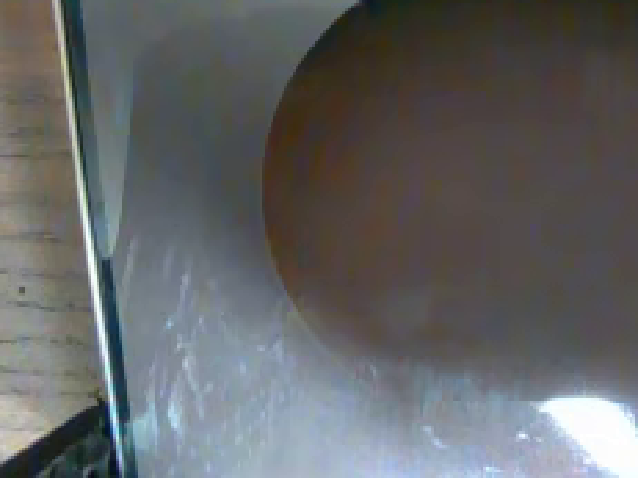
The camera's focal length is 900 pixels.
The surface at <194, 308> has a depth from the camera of 0.086 meters.
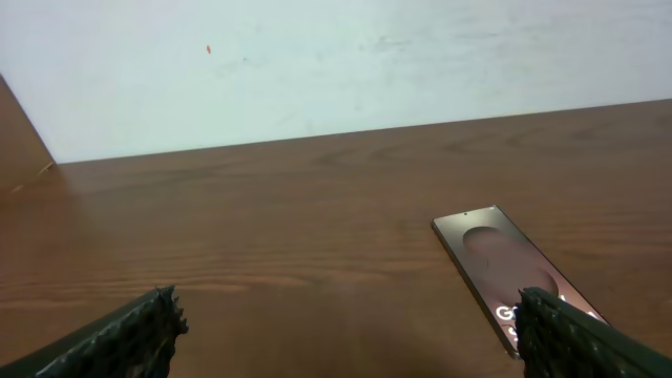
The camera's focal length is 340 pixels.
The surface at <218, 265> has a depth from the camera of 0.355 meters.
